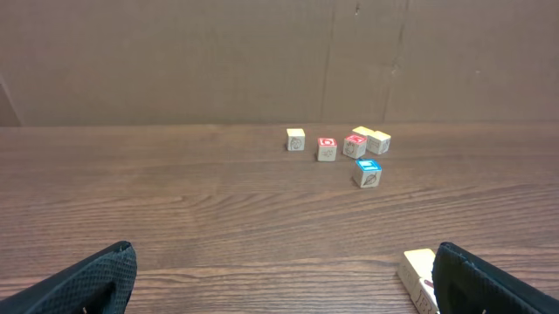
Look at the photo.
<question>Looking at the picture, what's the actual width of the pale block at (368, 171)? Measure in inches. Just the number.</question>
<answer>1.5</answer>
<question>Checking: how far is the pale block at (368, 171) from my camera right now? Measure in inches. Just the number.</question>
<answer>16.0</answer>
